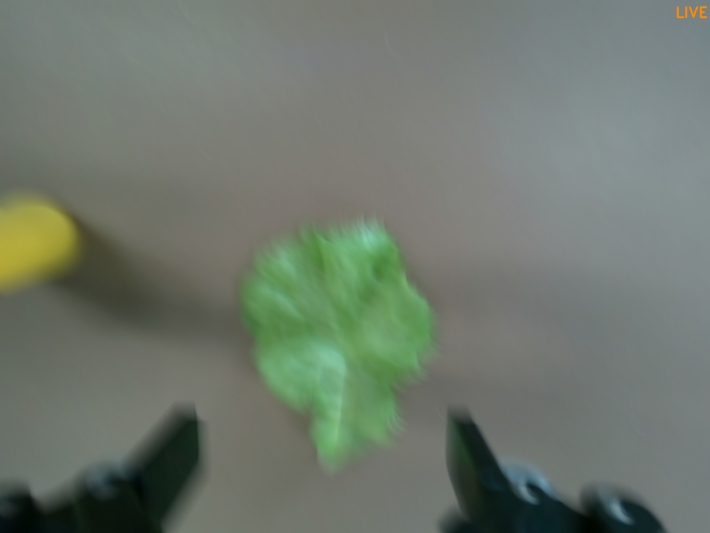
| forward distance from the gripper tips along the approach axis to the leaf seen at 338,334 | 11.0 centimeters |
